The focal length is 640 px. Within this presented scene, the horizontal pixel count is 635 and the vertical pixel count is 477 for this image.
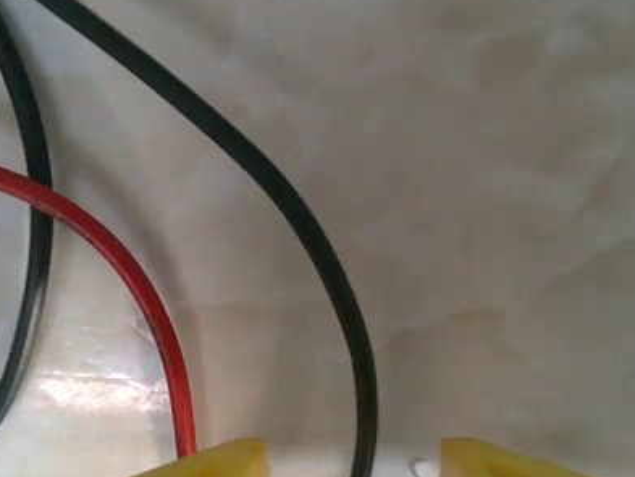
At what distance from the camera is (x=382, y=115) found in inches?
3.53

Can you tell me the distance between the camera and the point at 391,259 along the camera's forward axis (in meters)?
0.095

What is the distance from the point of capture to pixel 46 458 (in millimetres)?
110

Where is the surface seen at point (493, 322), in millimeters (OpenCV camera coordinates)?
(27, 13, 96)

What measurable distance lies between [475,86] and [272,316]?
0.150ft

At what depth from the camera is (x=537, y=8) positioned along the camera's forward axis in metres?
0.084

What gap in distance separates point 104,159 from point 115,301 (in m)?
0.022

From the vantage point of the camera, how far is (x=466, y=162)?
0.090m

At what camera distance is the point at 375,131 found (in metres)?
0.090

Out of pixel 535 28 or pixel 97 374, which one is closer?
pixel 535 28

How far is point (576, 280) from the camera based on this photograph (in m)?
0.093

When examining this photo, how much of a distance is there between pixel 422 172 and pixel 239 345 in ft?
0.129

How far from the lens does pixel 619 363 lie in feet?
0.314

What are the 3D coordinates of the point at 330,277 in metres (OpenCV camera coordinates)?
(0.002, 0.006, 0.095)

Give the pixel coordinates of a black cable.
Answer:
(238, 159)

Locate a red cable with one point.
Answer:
(76, 215)
